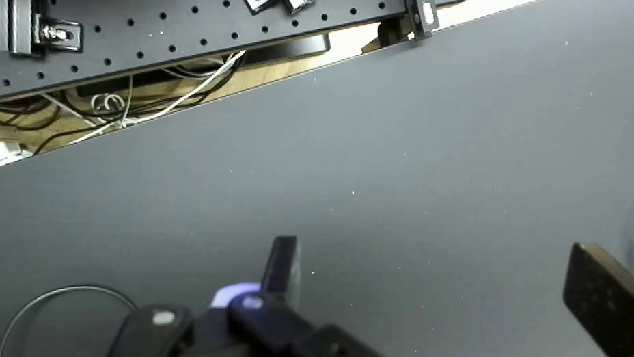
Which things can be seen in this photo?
A flat tabletop, a metal panel with rows of holes, some tangled cables and parts of a gripper are in view.
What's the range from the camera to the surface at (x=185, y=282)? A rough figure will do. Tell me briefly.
It's roughly 0.54 meters from the lens.
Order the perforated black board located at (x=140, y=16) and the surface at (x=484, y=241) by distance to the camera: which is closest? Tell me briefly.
Looks like the perforated black board located at (x=140, y=16).
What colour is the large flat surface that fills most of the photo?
The large flat surface is dark grey.
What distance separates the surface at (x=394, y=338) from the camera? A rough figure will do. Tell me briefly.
It's 0.58 meters away.
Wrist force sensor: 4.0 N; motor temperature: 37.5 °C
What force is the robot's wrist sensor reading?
The wrist force sensor is reading 4.0 N.
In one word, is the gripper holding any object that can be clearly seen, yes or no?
No
